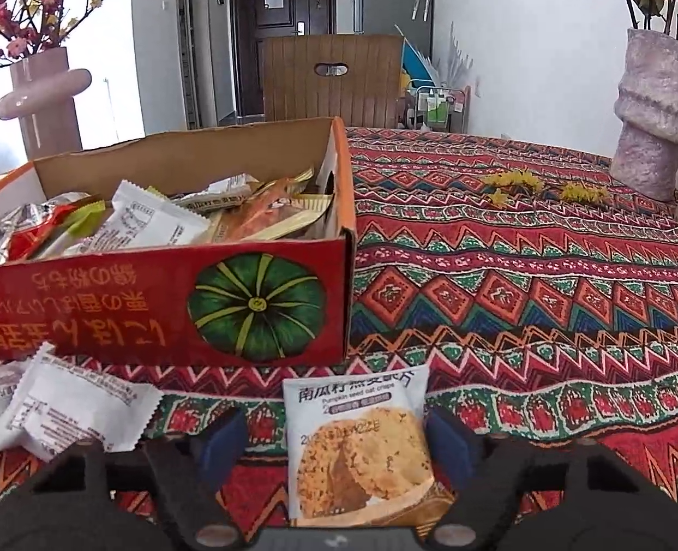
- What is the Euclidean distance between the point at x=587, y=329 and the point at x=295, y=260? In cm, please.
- 17.8 cm
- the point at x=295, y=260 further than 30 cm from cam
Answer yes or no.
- no
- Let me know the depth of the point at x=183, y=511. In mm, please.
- 56 mm
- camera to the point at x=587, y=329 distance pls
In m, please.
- 0.208 m
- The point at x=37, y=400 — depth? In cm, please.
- 12.8 cm
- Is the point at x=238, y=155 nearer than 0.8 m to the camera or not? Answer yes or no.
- yes
